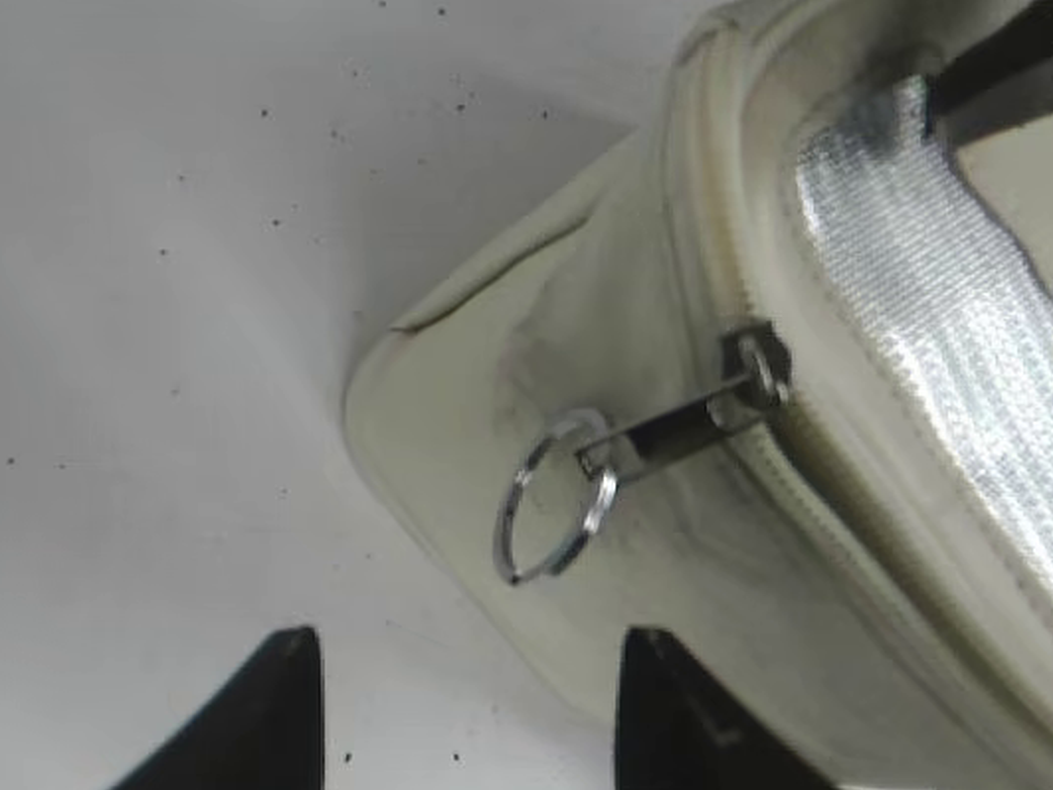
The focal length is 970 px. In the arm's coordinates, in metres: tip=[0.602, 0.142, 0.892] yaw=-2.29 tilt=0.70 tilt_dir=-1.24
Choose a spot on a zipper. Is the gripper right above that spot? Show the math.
Zipper: at (747, 331)
Where the gripper would land: (260, 675)
Offset right in the image ~ 0.037 m
Offset up in the image ~ 0.049 m
Image right, in the arm's axes = (cos(yaw), sin(yaw)) = (cos(-2.29), sin(-2.29)) = (-0.659, -0.752)
Image up, in the arm's axes = (-sin(yaw), cos(yaw)) = (0.752, -0.659)
Move = offset right * image right + offset up * image up = 0.037 * (-0.659, -0.752) + 0.049 * (0.752, -0.659) = (0.012, -0.060) m
New position = tip + move = (0.602, 0.142) + (0.012, -0.060) = (0.614, 0.082) m
Distance to move = sqrt(0.012**2 + (-0.060)**2) = 0.061 m
Lined up (within 0.02 m)? 0.061 >= 0.02, so no
